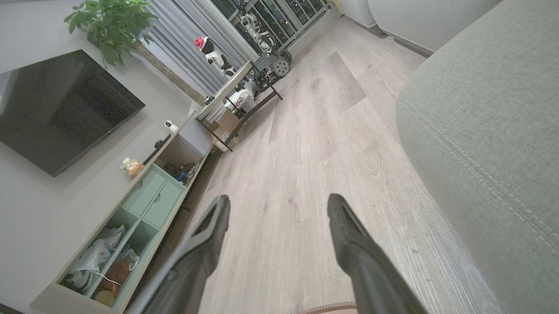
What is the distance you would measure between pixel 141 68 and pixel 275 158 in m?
2.32

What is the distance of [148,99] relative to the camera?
2.71 meters

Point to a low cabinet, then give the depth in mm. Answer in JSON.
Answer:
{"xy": [124, 232], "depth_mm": 1588}

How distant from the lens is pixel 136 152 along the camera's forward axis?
7.291 feet

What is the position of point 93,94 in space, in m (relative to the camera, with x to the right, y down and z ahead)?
(-1.615, -0.545, 2.114)

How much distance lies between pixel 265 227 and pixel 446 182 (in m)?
0.91

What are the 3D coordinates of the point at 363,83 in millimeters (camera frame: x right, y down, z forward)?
(479, -417, 1417)

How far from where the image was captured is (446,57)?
40.1cm

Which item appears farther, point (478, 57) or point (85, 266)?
point (85, 266)

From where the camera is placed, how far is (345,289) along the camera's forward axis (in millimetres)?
638

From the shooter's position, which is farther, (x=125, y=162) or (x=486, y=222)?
(x=125, y=162)

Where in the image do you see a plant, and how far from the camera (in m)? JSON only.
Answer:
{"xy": [110, 25], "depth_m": 2.409}

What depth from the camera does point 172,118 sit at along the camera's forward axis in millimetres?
2829

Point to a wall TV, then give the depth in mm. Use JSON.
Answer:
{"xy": [51, 109], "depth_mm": 1768}

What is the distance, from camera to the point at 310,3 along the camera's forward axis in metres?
3.50

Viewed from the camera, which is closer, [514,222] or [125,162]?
[514,222]

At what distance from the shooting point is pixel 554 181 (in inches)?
7.47

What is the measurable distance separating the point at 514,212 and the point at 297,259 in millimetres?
707

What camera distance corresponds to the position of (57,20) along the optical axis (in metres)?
2.33

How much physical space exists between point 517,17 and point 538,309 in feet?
1.18
